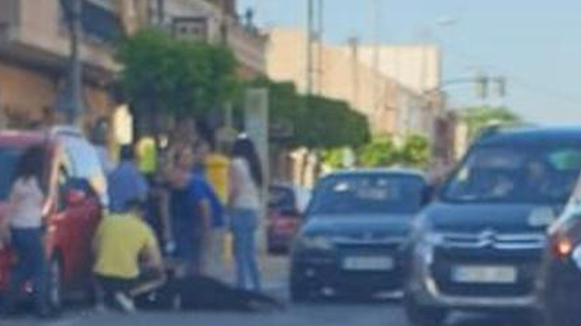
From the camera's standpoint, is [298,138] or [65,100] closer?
[65,100]

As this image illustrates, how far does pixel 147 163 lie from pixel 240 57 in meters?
24.8

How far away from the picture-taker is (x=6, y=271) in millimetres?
22453

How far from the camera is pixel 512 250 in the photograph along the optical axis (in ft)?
66.6

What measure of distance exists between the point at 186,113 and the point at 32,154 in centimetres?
2371

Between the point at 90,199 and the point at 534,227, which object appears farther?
the point at 90,199

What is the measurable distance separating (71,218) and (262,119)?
807 inches

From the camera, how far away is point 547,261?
1256 centimetres

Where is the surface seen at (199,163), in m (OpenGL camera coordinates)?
(-1.07, -0.01, -28.56)

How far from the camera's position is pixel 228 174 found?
27.6 m

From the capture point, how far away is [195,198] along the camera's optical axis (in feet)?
84.0

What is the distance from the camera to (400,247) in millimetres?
25155

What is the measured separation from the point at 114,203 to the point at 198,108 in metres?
20.1

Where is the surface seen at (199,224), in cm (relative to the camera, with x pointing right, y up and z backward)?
(-97, -66, -2578)

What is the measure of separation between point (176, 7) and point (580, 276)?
141ft

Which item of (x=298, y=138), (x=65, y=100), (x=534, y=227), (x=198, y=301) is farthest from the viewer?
(x=298, y=138)

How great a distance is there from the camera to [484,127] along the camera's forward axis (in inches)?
888

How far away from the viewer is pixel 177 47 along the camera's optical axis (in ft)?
148

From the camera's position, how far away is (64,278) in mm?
23714

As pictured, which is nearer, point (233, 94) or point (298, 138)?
point (233, 94)

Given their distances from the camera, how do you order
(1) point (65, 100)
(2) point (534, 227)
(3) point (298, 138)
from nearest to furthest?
(2) point (534, 227) < (1) point (65, 100) < (3) point (298, 138)

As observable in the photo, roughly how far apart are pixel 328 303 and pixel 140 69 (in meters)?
19.5

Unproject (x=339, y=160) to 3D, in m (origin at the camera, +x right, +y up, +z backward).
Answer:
(1.51, 0.06, -74.26)
